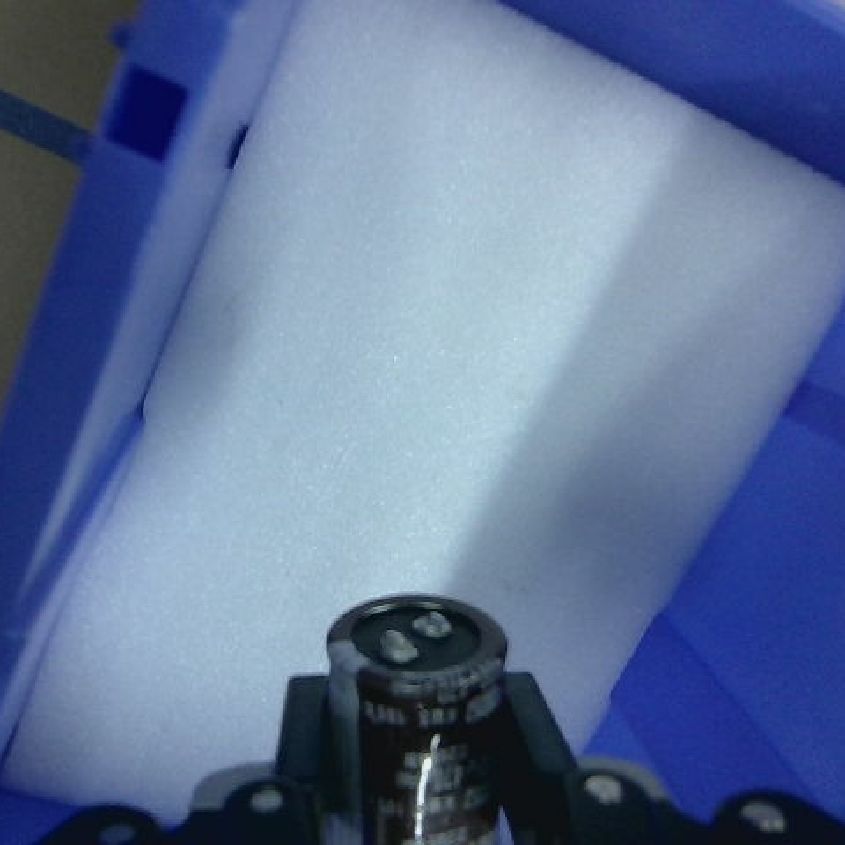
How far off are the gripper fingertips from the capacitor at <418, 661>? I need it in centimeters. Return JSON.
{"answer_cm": 3.8}

